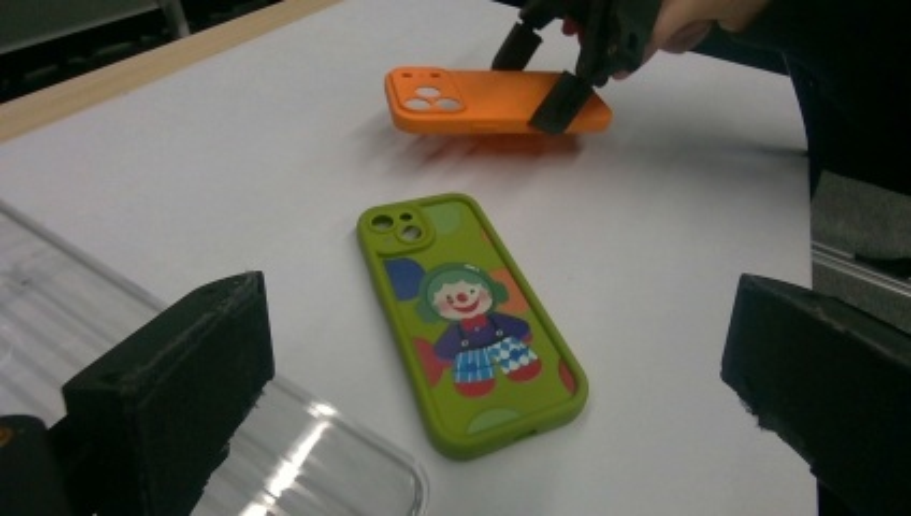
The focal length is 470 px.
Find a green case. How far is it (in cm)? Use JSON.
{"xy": [490, 366], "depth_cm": 21.3}
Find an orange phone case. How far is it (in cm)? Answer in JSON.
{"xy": [443, 102], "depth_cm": 30.3}
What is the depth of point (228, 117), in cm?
35.3
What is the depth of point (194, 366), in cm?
6.5
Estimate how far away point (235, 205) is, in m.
0.287
